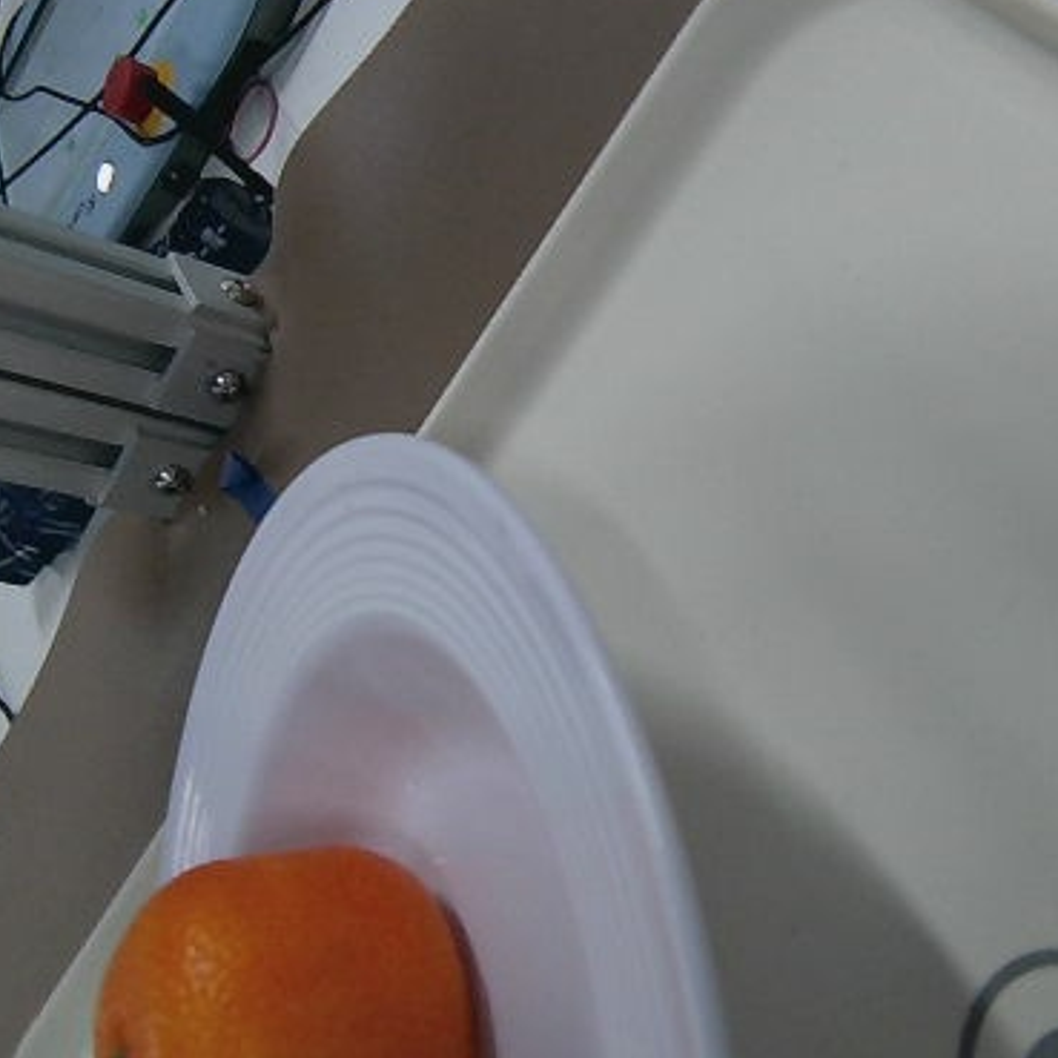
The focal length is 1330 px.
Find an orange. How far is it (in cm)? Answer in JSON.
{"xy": [285, 1050], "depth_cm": 19.4}
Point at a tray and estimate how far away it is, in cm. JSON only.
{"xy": [979, 420], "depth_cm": 19.9}
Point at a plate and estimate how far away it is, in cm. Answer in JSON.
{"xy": [405, 698], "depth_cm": 22.7}
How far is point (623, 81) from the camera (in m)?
0.272
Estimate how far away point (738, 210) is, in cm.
24.2
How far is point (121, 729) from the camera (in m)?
0.382
